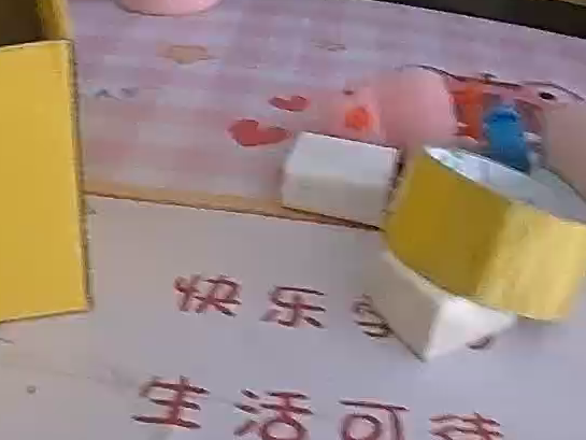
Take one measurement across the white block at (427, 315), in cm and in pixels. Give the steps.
Physical size ≈ 5.5 cm
Edge pixels: (365, 284), (482, 344)
Size in the image = √((482 − 365)² + (344 − 284)²) = 131 px
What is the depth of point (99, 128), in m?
0.452
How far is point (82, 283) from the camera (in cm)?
31.8
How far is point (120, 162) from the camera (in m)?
0.424
